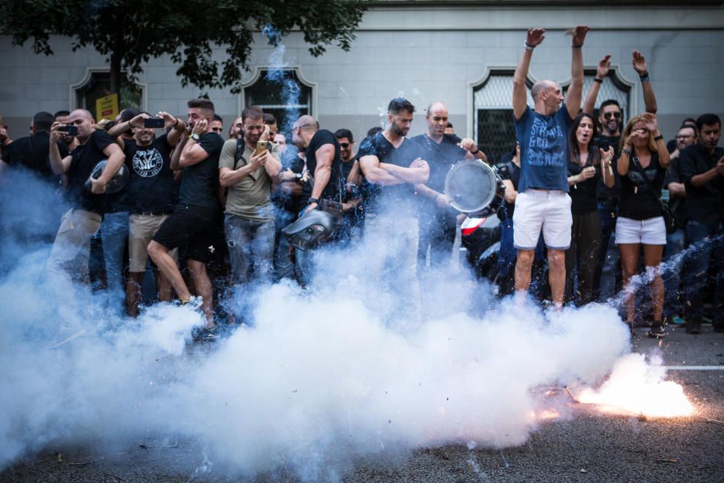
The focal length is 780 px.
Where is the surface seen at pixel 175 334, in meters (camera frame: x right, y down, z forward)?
(-0.99, 0.49, 4.11)

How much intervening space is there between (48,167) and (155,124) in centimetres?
123

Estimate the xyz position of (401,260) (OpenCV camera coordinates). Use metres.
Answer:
(0.32, 0.16, 6.42)

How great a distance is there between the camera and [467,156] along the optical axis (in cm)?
697

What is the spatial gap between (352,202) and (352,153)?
1282 mm

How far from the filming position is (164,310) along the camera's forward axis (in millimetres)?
4287

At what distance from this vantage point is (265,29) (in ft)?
35.0

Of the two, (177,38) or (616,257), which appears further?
(177,38)

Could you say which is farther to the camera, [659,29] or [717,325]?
[659,29]

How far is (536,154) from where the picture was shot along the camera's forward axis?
5999mm

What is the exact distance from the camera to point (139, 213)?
23.0 feet

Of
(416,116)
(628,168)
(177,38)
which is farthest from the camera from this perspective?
(416,116)

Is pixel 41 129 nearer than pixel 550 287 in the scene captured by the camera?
No

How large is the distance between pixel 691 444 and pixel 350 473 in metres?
1.76

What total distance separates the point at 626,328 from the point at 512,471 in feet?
4.87

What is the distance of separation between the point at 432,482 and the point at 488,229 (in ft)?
18.1

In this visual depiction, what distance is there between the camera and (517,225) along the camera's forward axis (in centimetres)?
606

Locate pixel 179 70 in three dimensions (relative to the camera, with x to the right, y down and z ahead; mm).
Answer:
(-2711, -2548, 11562)

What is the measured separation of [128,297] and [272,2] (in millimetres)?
5380

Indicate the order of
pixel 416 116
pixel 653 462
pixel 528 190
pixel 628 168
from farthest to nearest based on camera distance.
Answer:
pixel 416 116, pixel 628 168, pixel 528 190, pixel 653 462

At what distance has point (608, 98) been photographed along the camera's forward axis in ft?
48.5

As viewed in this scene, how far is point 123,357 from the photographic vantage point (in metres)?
4.06

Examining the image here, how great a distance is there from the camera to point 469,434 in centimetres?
401
